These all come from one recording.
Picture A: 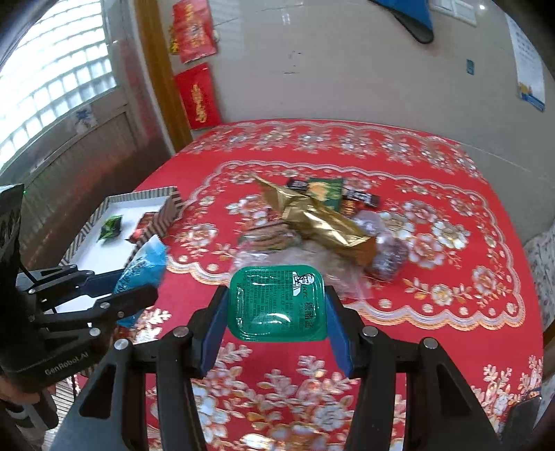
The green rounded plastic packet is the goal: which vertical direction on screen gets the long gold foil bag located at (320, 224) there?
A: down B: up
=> A: down
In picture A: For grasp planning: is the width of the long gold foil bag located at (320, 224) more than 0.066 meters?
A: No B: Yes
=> A: No
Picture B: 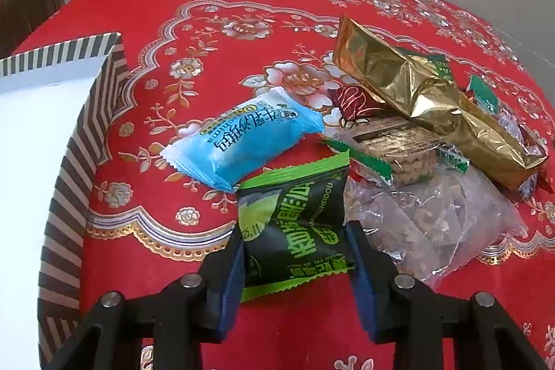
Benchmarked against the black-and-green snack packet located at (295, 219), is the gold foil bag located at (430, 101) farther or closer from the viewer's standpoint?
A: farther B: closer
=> A: farther
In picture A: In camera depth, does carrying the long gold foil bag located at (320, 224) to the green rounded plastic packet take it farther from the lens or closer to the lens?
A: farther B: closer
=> B: closer
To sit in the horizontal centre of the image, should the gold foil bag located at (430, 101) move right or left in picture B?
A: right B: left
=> B: left
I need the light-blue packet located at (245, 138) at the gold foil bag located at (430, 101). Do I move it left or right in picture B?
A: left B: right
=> B: right
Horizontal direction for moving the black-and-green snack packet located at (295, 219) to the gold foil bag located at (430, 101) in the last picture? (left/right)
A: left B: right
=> B: right
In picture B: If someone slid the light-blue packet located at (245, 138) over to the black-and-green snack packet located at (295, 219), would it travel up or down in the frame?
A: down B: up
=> A: down
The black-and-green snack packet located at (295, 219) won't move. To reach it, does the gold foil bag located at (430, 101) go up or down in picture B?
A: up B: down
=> B: down
